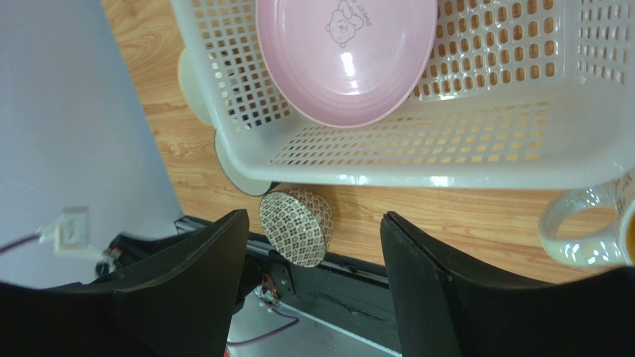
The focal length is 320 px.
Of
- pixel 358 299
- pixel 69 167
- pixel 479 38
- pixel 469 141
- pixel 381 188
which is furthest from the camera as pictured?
pixel 69 167

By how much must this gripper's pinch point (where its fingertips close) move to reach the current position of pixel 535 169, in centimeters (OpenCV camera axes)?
(13.0, -2.2, 3.5)

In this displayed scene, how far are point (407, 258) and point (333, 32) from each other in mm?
295

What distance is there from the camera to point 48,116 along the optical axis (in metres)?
0.599

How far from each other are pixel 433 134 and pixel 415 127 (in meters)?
0.023

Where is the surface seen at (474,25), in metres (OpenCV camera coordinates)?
(0.132, -0.125, 0.260)

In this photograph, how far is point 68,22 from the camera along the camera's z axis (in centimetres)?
59.9

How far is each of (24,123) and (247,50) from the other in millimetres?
497

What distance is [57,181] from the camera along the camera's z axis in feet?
2.054

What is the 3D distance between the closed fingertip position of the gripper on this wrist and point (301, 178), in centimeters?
15.8

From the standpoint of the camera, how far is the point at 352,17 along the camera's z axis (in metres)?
0.317

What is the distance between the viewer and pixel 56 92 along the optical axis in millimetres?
601

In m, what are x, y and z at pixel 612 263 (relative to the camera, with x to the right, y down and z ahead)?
(0.168, 0.048, 0.178)

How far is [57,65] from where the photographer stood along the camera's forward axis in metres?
0.596

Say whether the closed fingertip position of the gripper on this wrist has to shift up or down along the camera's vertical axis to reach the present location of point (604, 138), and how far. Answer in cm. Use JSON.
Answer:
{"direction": "up", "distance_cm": 3.8}

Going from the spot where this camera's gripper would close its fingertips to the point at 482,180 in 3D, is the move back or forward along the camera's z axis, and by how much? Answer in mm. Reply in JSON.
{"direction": "forward", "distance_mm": 53}

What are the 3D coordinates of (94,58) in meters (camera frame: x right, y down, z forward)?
(-0.439, -0.239, 0.634)

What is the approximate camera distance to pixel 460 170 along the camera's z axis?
0.210 metres

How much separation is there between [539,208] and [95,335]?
33.6 cm

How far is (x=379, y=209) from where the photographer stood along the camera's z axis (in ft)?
1.317

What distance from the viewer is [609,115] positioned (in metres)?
0.172

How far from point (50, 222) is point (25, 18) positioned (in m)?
0.376

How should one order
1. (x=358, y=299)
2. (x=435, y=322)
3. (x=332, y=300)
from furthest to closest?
(x=332, y=300) → (x=358, y=299) → (x=435, y=322)

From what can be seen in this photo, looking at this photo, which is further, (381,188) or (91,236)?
(91,236)

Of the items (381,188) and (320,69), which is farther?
(381,188)

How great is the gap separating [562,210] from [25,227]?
2.701 ft

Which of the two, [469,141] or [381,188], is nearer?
[469,141]
